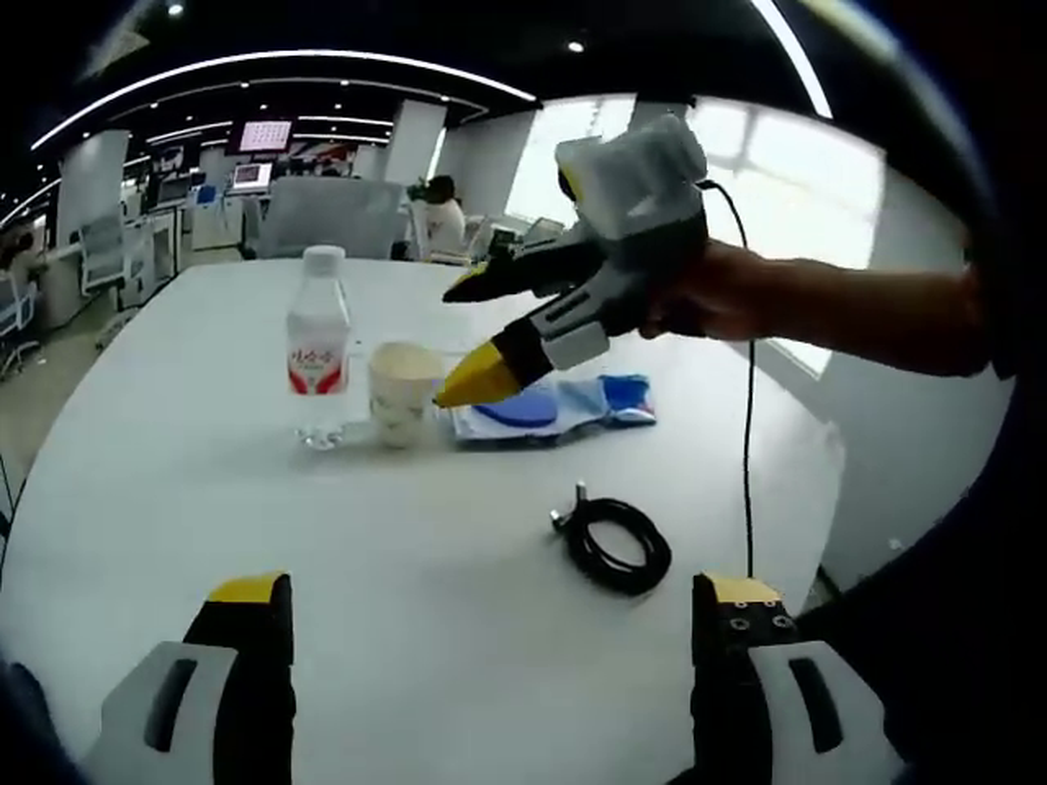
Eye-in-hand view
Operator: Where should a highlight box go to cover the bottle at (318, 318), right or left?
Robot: left
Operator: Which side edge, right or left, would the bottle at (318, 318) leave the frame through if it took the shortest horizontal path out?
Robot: left
